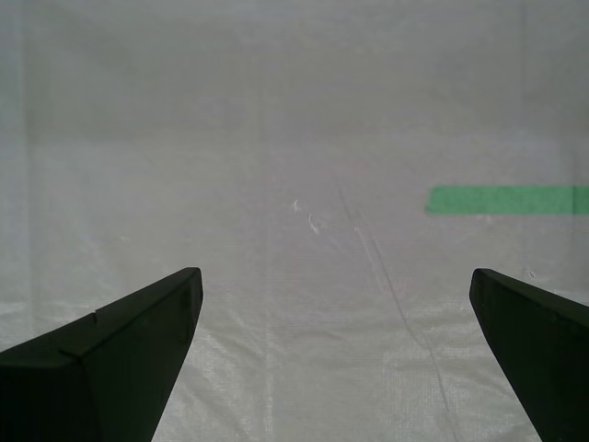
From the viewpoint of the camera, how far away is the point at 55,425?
0.053 meters

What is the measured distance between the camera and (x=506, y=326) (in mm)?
89

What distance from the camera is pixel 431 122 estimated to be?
24.1 centimetres

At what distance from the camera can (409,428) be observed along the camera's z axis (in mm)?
245

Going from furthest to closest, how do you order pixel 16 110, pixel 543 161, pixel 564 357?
pixel 16 110 → pixel 543 161 → pixel 564 357

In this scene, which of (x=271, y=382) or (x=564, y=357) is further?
(x=271, y=382)

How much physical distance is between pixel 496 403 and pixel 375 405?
81 millimetres

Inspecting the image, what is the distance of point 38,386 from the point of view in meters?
0.050

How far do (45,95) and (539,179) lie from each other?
0.351 metres

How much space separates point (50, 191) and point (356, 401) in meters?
0.265

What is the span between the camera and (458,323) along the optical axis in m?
0.242

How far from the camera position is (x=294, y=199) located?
0.249 m

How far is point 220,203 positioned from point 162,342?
0.578 feet

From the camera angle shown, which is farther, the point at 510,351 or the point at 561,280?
the point at 561,280

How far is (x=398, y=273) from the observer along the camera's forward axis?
0.245 m

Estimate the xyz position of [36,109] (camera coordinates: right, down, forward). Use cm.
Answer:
(-19.4, -8.4, 26.0)

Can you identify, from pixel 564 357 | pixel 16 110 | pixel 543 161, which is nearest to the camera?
pixel 564 357

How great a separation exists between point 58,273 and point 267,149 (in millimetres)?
177

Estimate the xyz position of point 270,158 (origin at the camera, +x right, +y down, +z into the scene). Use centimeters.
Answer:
(-2.2, -4.5, 24.9)

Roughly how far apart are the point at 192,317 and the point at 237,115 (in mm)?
182

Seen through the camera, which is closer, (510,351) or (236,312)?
(510,351)

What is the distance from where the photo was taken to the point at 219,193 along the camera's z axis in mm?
252

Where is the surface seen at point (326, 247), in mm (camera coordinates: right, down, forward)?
(17, 16, 248)
